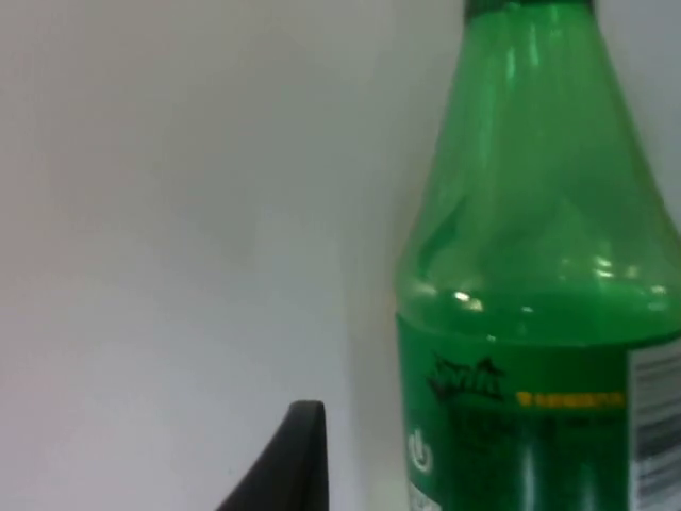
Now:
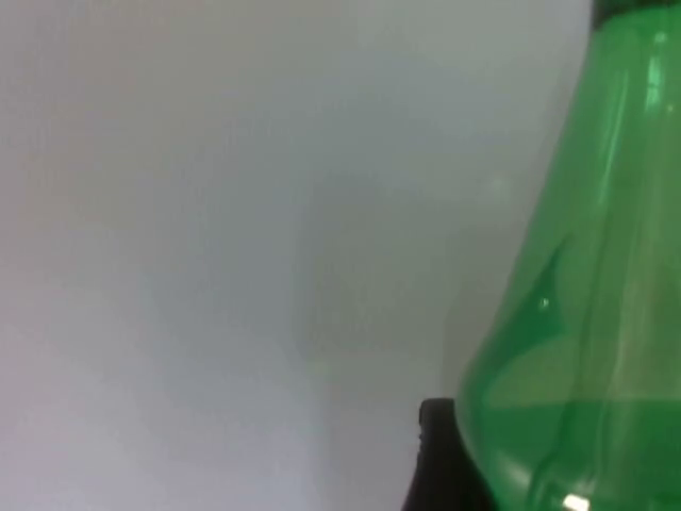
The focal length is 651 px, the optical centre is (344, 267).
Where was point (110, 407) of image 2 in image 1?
[201, 317]
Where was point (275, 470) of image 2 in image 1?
[330, 371]
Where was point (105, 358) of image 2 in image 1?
[198, 278]
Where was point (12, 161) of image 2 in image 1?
[129, 122]
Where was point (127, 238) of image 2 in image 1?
[215, 182]
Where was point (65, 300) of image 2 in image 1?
[168, 231]
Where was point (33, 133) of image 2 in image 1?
[145, 100]
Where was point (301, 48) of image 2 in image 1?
[349, 28]
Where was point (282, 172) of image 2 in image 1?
[335, 128]
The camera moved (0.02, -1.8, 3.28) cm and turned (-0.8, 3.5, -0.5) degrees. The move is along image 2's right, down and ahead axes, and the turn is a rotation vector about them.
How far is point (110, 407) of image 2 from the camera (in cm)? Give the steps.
Match in image 1: (201, 317)
Lens distortion: small
Corrected for the turn = (201, 317) rotated by (0.8, -3.5, 0.5) degrees = (158, 307)
Shift in y = 307 - 407 = -100 px
Pixels from centre = 307 - 267 = 40 px
Depth = (focal length × move down - pixels from centre × move ahead) / shift = (651 × (-1.8) - 40 × 3.28) / (-100) = (-1171.8 - 131.2) / (-100) = -1303 / (-100) = 13.0 cm
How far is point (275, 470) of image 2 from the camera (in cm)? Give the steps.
Match in image 1: (330, 371)
Lens distortion: small
Corrected for the turn = (330, 371) rotated by (0.8, -3.5, 0.5) degrees = (289, 362)
Shift in y = 362 - 470 = -108 px
Pixels from centre = 362 - 267 = 95 px
Depth = (focal length × move down - pixels from centre × move ahead) / shift = (651 × (-1.8) - 95 × 3.28) / (-108) = (-1171.8 - 311.6) / (-108) = -1483.4 / (-108) = 13.7 cm
